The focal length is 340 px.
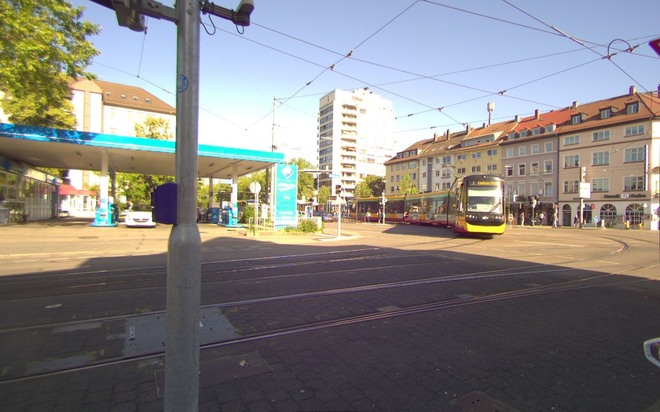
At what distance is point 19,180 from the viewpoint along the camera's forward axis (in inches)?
988

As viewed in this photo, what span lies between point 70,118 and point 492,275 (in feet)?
179

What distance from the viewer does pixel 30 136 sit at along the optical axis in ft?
56.8

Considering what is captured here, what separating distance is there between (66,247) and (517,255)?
1548 centimetres

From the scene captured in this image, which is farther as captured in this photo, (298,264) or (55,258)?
(55,258)

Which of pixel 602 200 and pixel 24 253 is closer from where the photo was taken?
pixel 24 253

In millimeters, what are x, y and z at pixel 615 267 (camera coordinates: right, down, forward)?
(7122, 1441, 8518)

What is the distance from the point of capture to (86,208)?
41.3m

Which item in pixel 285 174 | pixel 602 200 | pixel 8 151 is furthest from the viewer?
pixel 602 200

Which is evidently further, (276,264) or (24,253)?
(24,253)

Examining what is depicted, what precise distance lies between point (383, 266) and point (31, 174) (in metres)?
32.3

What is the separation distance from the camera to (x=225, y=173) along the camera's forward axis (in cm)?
3450

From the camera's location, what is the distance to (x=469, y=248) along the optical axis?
12.3m

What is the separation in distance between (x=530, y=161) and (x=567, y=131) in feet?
23.1

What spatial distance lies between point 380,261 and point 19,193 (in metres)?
29.4

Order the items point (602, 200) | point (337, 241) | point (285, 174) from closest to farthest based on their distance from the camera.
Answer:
1. point (337, 241)
2. point (285, 174)
3. point (602, 200)

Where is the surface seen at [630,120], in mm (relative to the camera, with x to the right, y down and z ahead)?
(41194, -11700, 46701)

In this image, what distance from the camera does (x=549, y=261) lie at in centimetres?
946

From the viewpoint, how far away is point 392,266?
8086 millimetres

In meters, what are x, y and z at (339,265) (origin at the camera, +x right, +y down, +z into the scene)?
(0.18, 1.31, 8.13)

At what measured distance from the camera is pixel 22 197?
25.9 meters

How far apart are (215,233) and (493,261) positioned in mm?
13194

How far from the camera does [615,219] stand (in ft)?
158
